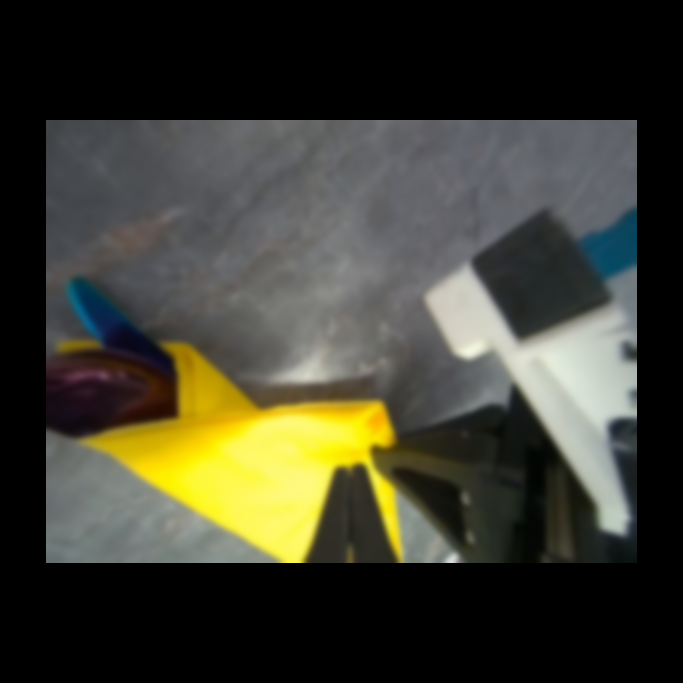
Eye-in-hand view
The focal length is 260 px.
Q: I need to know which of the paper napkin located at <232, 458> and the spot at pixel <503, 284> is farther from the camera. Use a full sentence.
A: In this photo, of the paper napkin located at <232, 458> and the spot at pixel <503, 284>, the more distant one is the paper napkin located at <232, 458>.
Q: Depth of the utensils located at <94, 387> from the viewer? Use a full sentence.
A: Looking through the camera, the utensils located at <94, 387> is about 93 millimeters away.
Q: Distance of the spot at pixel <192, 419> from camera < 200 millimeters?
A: yes
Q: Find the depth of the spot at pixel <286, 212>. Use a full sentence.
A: The range from the camera to the spot at pixel <286, 212> is 120 millimeters.
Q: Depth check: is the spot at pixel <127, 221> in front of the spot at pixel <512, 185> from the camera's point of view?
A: yes
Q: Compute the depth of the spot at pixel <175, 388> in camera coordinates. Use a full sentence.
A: The distance between the lens and the spot at pixel <175, 388> is 109 millimeters.
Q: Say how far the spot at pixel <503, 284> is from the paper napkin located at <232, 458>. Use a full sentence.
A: The segment joining the spot at pixel <503, 284> and the paper napkin located at <232, 458> has a length of 131 millimeters.
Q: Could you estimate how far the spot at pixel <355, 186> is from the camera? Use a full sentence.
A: Relative to the camera, the spot at pixel <355, 186> sits at a depth of 129 millimeters.
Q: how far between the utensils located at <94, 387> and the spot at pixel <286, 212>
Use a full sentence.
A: distance from the utensils located at <94, 387> to the spot at pixel <286, 212> is roughly 100 millimeters
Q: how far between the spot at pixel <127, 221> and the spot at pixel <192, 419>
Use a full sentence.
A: The straight-line distance between the spot at pixel <127, 221> and the spot at pixel <192, 419> is 79 millimeters.
